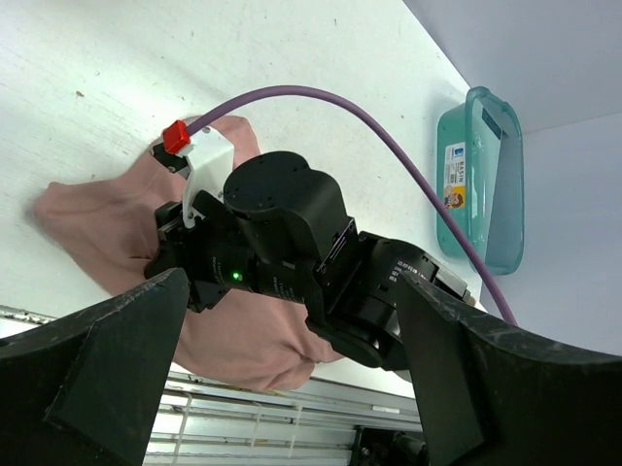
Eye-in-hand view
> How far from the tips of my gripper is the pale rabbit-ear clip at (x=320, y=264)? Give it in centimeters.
No pale rabbit-ear clip in view, so I can't say.
